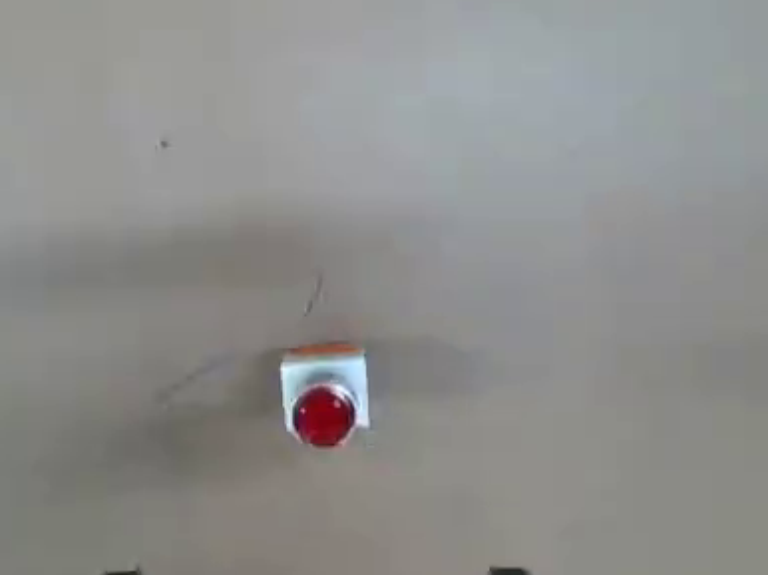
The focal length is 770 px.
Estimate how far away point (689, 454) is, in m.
0.393
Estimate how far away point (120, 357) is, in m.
0.377
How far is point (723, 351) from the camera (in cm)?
38.2
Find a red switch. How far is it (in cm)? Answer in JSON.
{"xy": [327, 414], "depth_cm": 30.3}
